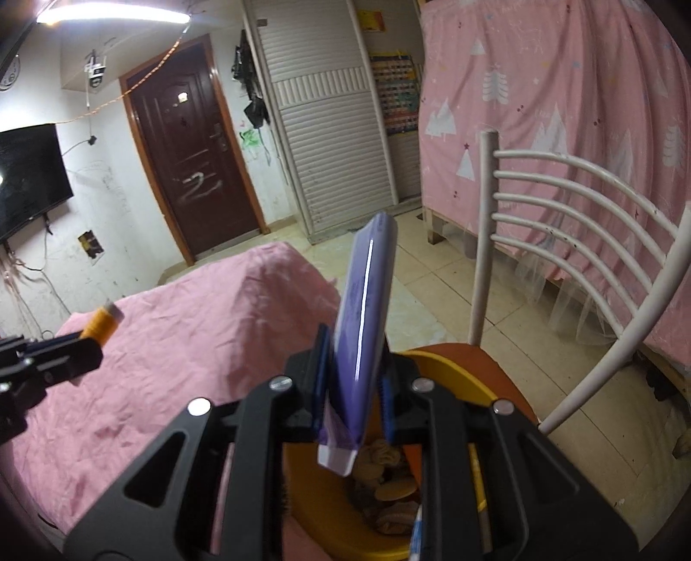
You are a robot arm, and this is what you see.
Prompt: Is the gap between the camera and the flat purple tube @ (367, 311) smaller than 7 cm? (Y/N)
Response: N

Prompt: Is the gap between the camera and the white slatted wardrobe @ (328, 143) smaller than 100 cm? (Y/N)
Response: N

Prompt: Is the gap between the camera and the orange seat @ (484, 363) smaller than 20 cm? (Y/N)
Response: N

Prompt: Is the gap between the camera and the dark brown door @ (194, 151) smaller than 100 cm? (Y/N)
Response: N

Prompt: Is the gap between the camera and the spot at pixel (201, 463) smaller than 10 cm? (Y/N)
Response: Y

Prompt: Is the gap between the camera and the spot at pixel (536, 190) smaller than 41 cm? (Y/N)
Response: N

